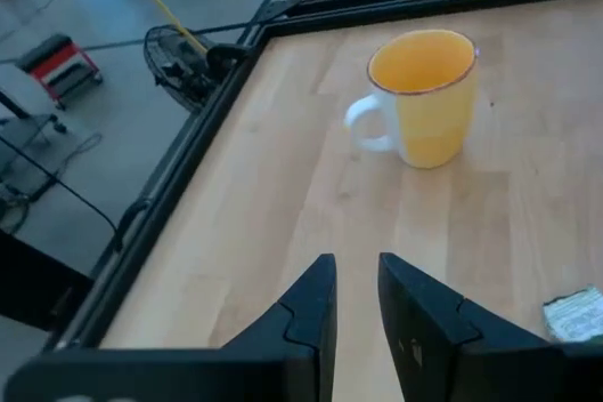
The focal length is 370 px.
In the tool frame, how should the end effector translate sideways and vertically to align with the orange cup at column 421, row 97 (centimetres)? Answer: Move 6.5 centimetres right and 3.4 centimetres up.
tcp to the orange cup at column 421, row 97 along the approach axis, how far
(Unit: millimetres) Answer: That'd be 190 millimetres.
